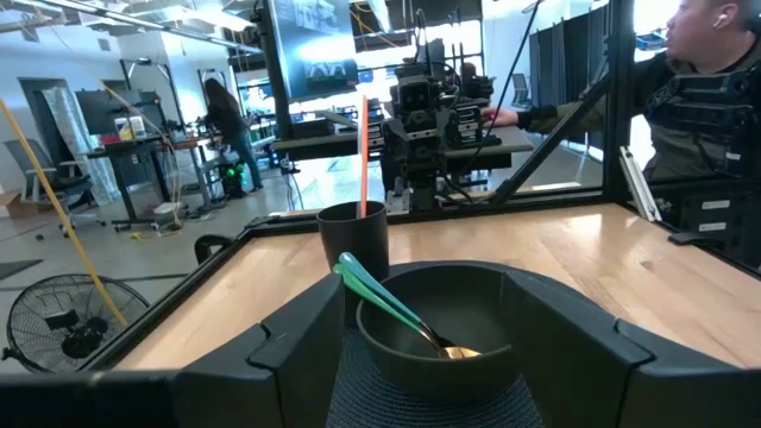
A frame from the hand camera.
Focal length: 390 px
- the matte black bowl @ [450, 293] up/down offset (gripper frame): 14.6 cm down
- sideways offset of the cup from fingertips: 4.7 cm left
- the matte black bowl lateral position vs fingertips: 5.5 cm right
